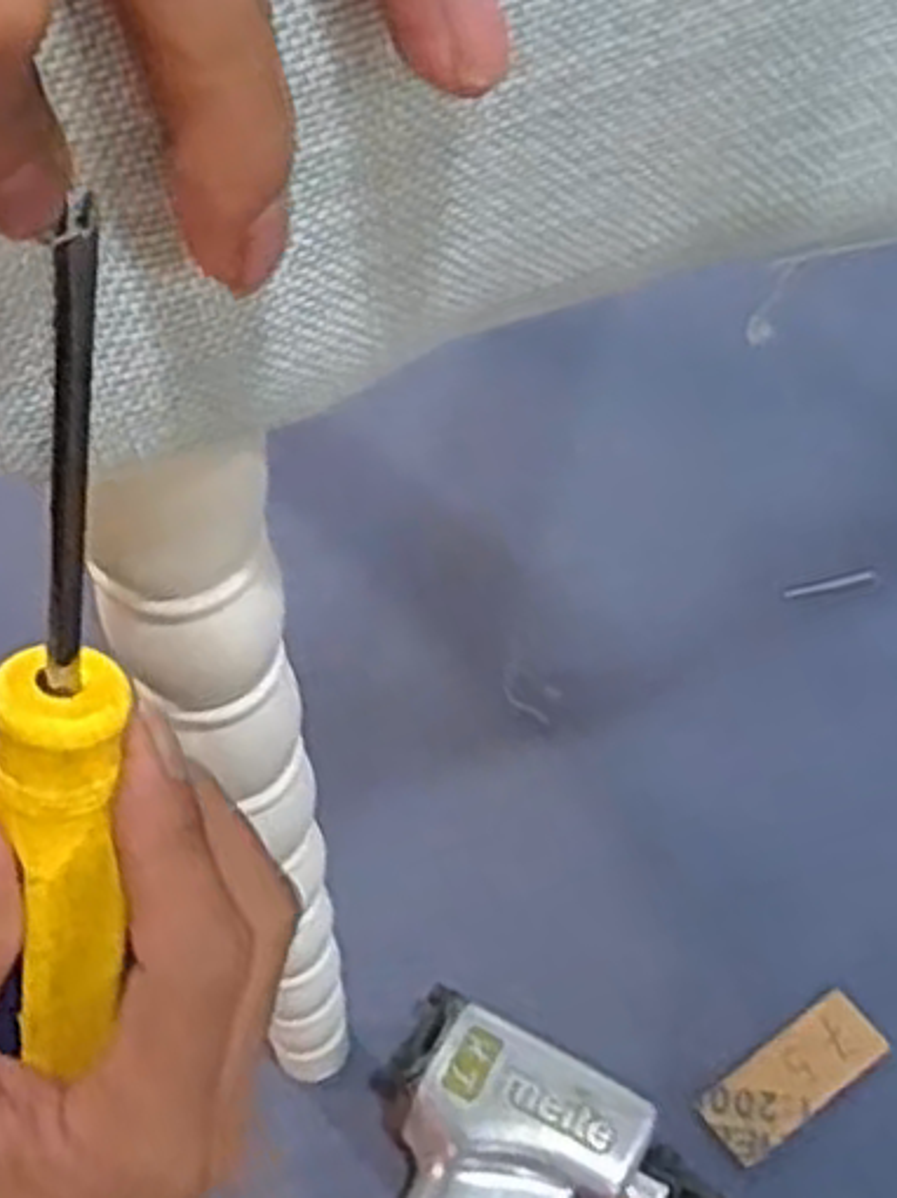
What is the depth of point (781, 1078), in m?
0.56
